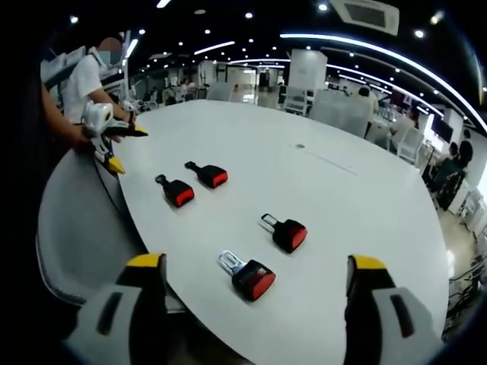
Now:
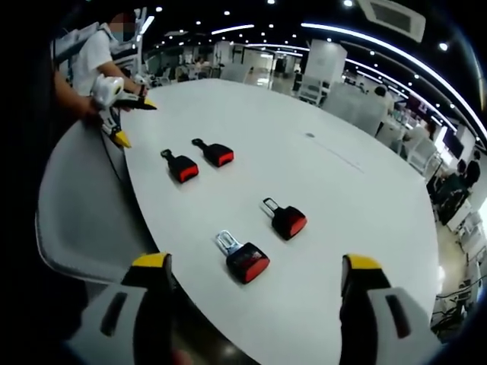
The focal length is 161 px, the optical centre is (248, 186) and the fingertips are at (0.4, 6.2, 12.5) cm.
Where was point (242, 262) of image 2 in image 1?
[248, 280]
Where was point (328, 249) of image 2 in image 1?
[330, 256]
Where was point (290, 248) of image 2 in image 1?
[293, 260]
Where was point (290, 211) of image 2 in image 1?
[289, 224]
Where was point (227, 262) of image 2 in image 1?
[232, 282]
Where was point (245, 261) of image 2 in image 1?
[251, 279]
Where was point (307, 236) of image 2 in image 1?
[309, 246]
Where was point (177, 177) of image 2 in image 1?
[174, 202]
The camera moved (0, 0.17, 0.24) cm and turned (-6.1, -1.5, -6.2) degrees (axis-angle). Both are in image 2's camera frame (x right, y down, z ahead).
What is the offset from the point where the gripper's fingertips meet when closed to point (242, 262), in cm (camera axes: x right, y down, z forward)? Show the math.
In image 1: (248, 280)
Lens distortion: too large to triangulate
Depth by eye ≈ 19.6 cm
Right of the camera ≈ -0.8 cm
Down from the camera ≈ 10.1 cm
Offset = (right, down, depth) - fingertips = (-0.8, 10.1, 19.6) - (0.4, 6.2, 12.5) = (-1.2, 3.9, 7.1) cm
If I closed now, would that point be between the fingertips? no
